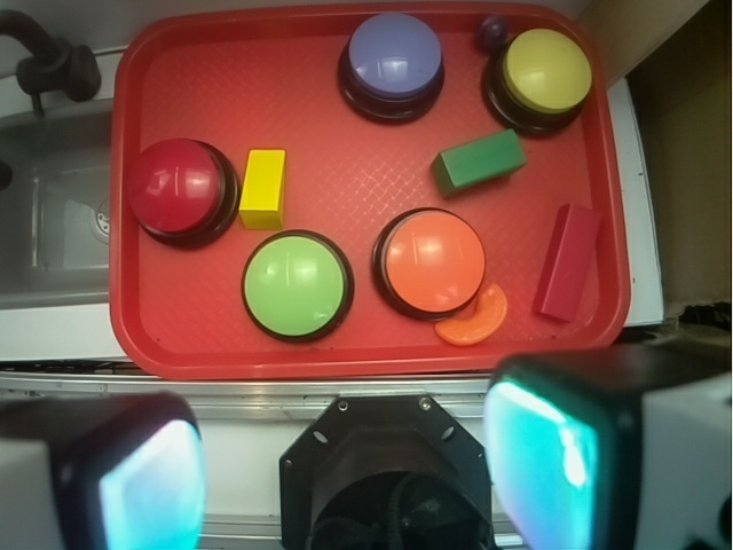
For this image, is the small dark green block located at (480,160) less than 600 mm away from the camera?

yes

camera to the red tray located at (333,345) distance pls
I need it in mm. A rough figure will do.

295

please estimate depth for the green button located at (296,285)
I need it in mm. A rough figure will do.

267

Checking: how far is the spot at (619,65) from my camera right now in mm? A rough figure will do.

279

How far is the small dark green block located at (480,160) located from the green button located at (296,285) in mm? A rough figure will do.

162

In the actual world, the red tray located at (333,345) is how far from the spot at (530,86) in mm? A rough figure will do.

248

